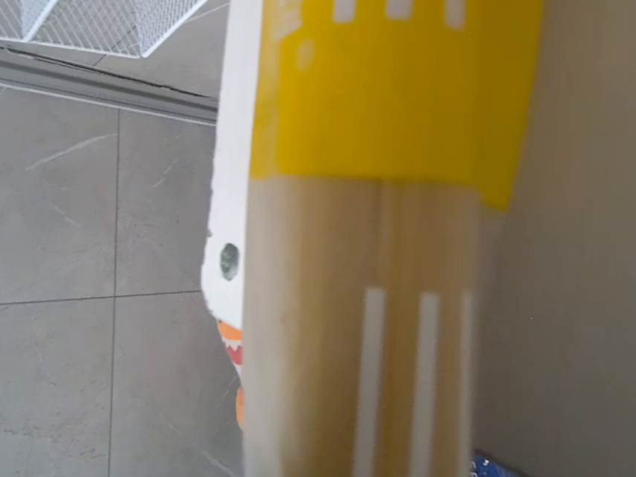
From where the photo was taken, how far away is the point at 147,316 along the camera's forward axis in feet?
2.58

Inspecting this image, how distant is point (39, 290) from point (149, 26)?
0.43 metres

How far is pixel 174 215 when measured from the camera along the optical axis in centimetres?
82.4

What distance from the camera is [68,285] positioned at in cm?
72.2

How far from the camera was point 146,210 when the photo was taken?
79.6cm

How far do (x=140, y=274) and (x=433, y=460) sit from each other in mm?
771

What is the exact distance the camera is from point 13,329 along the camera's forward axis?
2.233 ft

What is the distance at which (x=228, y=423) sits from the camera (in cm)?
86.2

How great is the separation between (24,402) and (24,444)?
0.05 m

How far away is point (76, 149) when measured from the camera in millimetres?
737

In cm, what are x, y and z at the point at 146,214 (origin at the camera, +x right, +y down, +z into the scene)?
(-25.9, -4.0, 79.6)

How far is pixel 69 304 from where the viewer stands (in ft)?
2.37

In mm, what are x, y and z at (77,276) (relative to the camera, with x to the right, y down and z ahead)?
(-326, 43, 729)

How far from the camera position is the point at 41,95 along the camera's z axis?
27.99 inches

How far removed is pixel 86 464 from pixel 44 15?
585mm

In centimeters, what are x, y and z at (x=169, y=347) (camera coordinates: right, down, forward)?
(-22.0, 14.9, 80.7)
